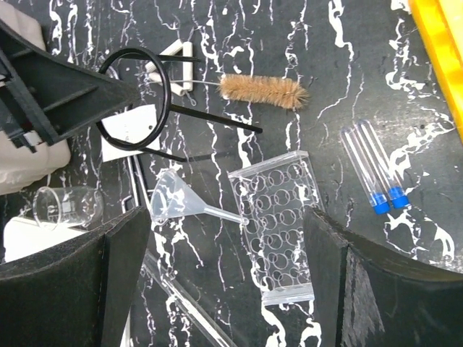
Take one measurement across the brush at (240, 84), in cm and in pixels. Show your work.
True span ≈ 2.6 cm
Endpoints: (237, 100), (242, 75)
Span in the image = √((242 - 237)² + (100 - 75)²) = 25 px
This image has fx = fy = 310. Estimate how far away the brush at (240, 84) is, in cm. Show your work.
Depth = focal length × true span / span in the image = 310 × 2.6 / 25 = 32.2 cm
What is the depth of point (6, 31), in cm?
20.4
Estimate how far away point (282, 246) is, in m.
0.324
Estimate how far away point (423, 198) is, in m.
0.266
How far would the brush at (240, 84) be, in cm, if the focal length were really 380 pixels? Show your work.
Depth = focal length × true span / span in the image = 380 × 2.6 / 25 = 39.5 cm
